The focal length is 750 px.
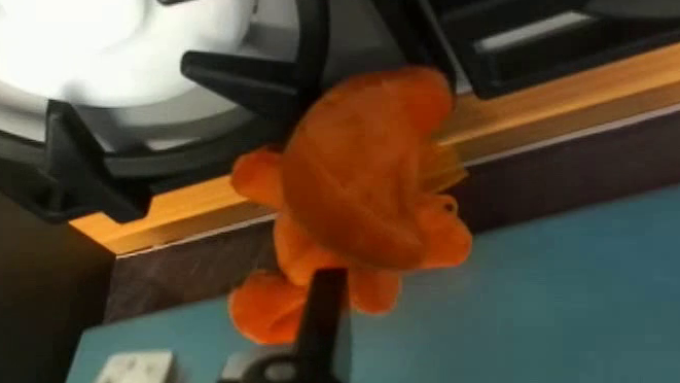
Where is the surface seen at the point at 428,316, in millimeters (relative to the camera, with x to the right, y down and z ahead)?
(23, 32, 189)

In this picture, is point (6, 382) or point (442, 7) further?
point (6, 382)

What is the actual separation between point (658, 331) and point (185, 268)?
0.570 ft

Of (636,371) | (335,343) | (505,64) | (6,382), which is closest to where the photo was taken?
(335,343)

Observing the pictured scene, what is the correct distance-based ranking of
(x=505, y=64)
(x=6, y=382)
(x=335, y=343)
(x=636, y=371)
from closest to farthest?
1. (x=335, y=343)
2. (x=636, y=371)
3. (x=505, y=64)
4. (x=6, y=382)

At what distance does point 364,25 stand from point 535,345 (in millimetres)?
84

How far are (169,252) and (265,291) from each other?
0.370ft

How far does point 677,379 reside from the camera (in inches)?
5.97

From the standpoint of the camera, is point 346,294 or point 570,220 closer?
point 346,294

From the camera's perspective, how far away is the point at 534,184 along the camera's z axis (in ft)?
0.763

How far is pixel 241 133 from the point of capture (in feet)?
0.661

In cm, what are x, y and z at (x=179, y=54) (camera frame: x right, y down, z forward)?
(-3.7, -3.2, 18.3)

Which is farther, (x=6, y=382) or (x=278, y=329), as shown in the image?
(x=6, y=382)

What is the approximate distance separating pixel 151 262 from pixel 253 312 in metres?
0.115

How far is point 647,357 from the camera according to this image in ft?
0.516

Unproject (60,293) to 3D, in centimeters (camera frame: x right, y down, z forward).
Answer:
(-9.6, 3.6, 27.4)

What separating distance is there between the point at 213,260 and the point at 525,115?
0.402ft

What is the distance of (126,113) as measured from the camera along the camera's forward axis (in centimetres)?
20.4

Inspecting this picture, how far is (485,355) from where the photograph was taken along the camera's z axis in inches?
6.91

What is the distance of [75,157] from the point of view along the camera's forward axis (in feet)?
0.673

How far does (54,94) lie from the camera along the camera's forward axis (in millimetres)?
197

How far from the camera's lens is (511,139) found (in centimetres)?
23.6

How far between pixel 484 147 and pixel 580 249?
6.7 centimetres
